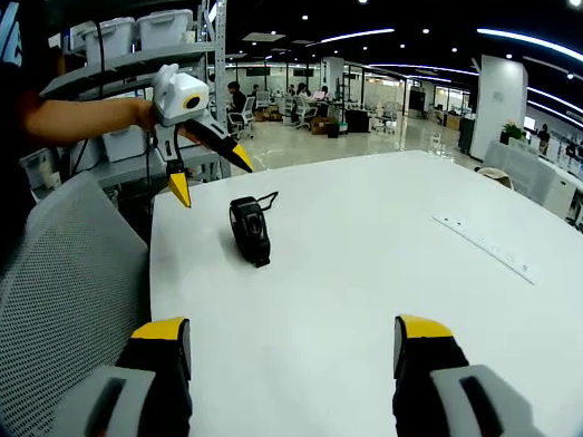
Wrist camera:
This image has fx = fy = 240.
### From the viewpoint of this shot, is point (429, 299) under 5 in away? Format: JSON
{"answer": false}

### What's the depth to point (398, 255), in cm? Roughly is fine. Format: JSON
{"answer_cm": 37}

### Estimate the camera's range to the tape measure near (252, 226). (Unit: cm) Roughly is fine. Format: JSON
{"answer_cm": 34}

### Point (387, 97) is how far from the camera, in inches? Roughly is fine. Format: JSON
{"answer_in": 210}

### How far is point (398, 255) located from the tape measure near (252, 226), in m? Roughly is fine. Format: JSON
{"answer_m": 0.25}

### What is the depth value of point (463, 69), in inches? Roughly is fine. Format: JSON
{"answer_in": 150}

